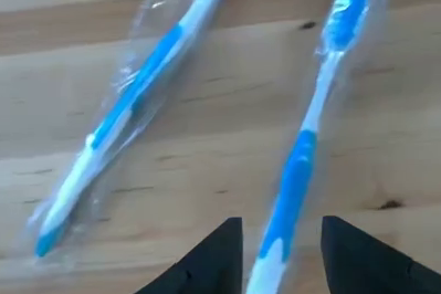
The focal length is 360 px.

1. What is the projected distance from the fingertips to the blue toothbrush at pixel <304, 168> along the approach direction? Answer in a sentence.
The forward distance from the fingertips along the gripper's pointing direction to the blue toothbrush at pixel <304, 168> is 6.0 centimeters.
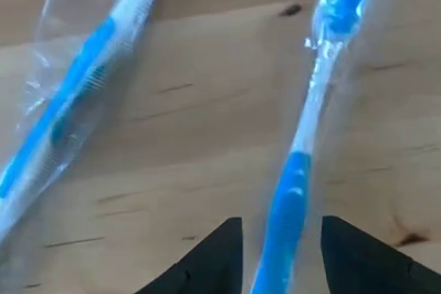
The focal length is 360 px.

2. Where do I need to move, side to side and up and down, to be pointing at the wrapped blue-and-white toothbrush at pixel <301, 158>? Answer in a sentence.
To center the wrapped blue-and-white toothbrush at pixel <301, 158> on the tool axis, the gripper moves 0.7 centimeters to the right and 1.5 centimeters up.
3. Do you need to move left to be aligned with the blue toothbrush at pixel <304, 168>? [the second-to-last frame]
No.
